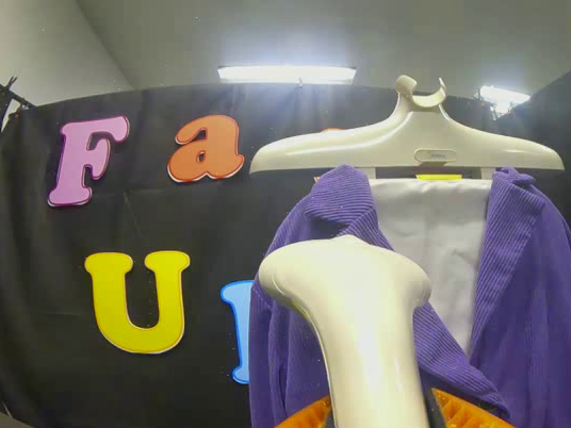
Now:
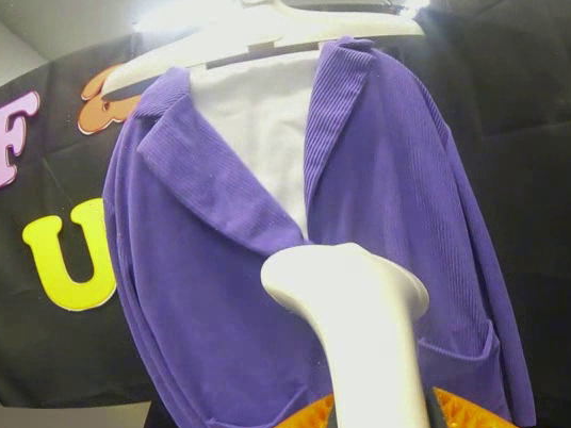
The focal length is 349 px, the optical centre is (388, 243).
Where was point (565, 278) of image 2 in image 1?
out of view
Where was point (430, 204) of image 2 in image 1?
[567, 338]
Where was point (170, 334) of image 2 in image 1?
out of view
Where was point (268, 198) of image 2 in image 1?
[442, 326]
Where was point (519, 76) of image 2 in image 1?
out of view
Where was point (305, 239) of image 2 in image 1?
[469, 364]
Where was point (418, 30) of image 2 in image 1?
[558, 163]
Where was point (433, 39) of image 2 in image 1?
hidden
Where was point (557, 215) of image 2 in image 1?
out of view
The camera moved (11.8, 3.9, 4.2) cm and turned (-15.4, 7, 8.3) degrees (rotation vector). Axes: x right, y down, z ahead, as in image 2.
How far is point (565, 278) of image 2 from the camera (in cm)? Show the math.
Same point in image 1: out of view, so can't triangulate
Depth ≈ 70.6 cm
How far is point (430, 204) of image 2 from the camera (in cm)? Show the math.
Same point in image 1: (567, 338)
Lens distortion: too large to triangulate
Depth ≈ 32.2 cm
